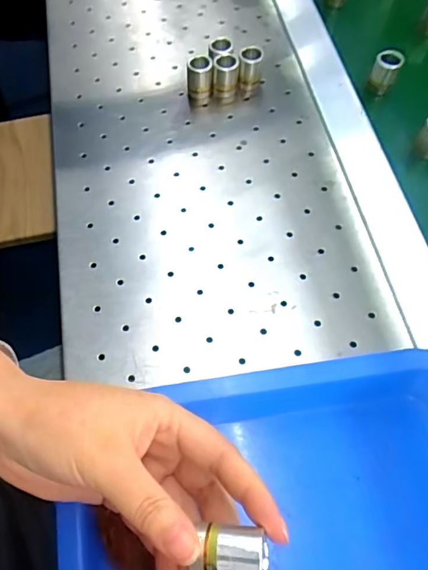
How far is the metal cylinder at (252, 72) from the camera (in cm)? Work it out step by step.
Opposite edges: (250, 46), (250, 96)
Physical size: about 4.7 cm
Apparent size = 96 - 46 = 50 px
Focal length: about 470 px
Depth = focal length * physical size / apparent size = 470 * 4.7 / 50 = 44.2 cm
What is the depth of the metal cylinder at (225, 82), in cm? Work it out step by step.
Opposite edges: (226, 54), (224, 104)
Physical size: about 4.6 cm
Apparent size = sqrt((226 - 224)^2 + (104 - 54)^2) = 50 px
Depth = focal length * physical size / apparent size = 470 * 4.6 / 50 = 43.2 cm
